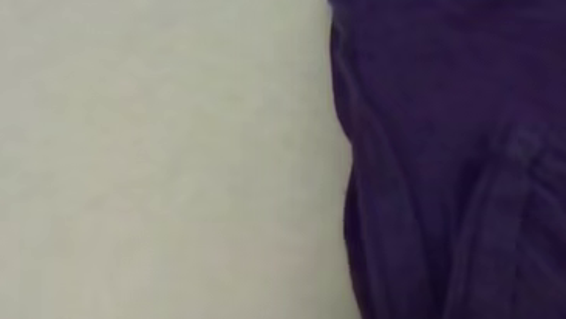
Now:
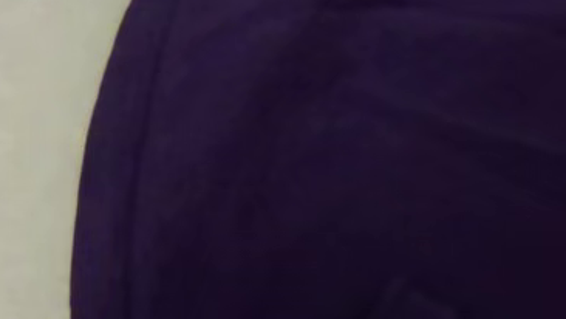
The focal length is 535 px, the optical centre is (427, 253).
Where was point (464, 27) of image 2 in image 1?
[511, 47]
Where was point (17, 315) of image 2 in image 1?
[243, 169]
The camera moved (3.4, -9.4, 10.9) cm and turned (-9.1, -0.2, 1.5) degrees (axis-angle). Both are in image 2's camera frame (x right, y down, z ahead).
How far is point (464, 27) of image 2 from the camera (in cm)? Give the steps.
Match in image 1: (511, 47)
Lens distortion: too large to triangulate
Depth ≈ 16.6 cm
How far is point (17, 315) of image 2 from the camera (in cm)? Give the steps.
Match in image 1: (243, 169)
Lens distortion: too large to triangulate
Depth ≈ 12.4 cm
